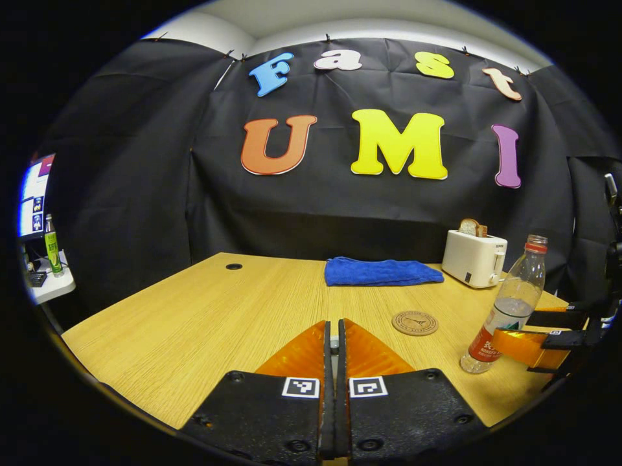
Question: 100 cm: is the blue cloth at <382, 270> farther than that from the camera? (yes/no)
Answer: No

Question: please estimate depth for the table at <209, 316>
Answer: Around 29.3 cm

Question: Looking at this photo, is the surface at <361, 261> farther from the camera than the surface at <411, 301>? (yes/no)
Answer: Yes

Question: Give the depth of the surface at <431, 235> relative to the camera.
Answer: Around 58.1 cm

Question: The surface at <377, 384> closer than the surface at <503, 237>? (yes/no)
Answer: Yes

Question: How much is the distance from the blue cloth at <382, 270> to the surface at <341, 261>?
Answer: Around 13.1 cm

